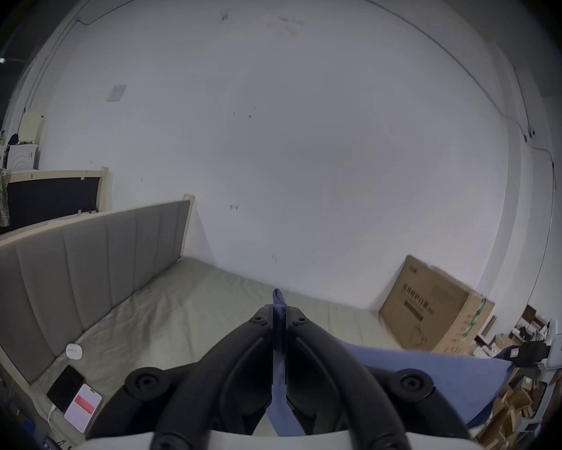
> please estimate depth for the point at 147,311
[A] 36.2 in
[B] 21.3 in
[B]
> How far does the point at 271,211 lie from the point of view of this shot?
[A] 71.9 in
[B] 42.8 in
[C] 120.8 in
[B]
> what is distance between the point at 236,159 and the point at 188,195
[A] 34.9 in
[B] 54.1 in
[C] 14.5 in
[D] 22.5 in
[C]
